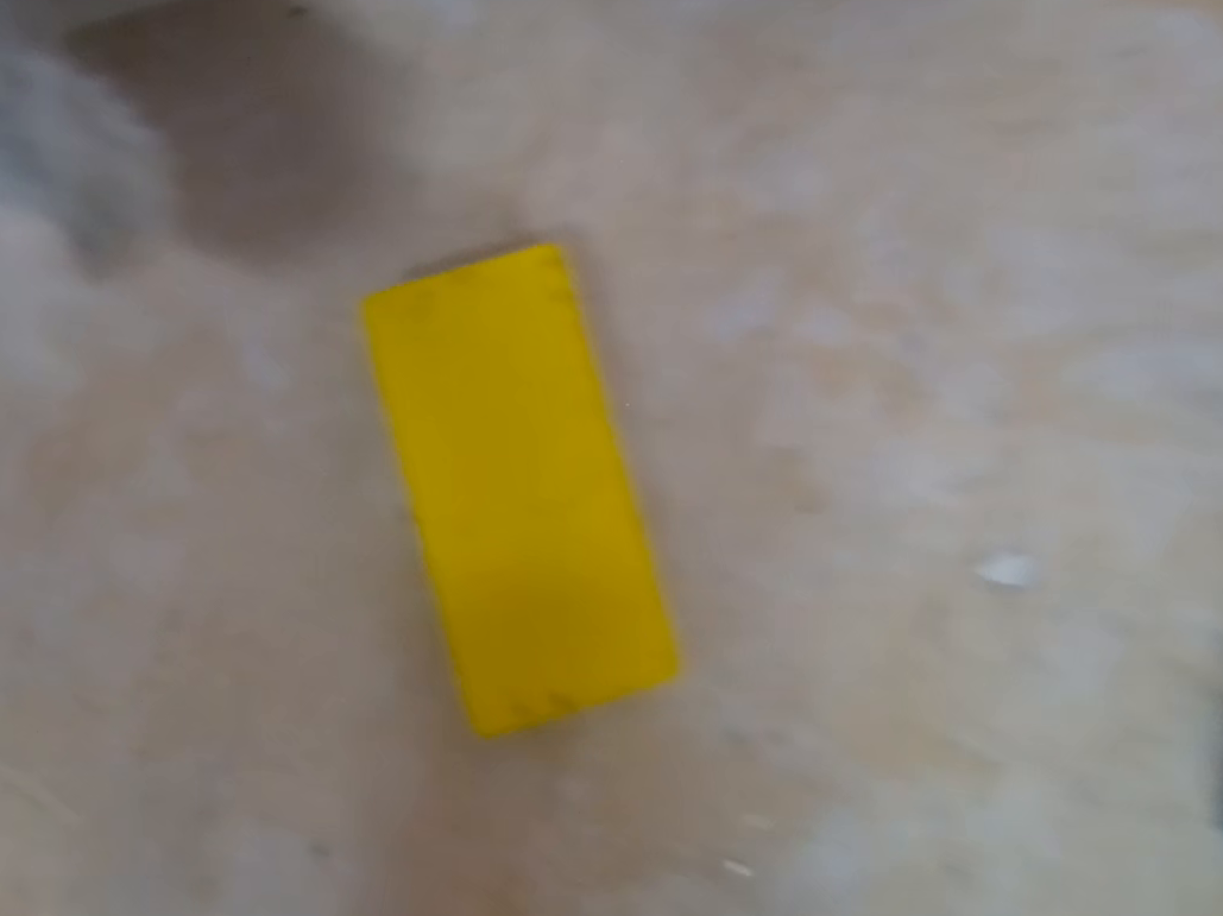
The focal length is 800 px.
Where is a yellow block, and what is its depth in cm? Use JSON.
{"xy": [525, 510], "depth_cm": 11.0}
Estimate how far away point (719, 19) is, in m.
0.13
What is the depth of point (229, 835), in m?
0.12
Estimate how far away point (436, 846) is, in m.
0.12
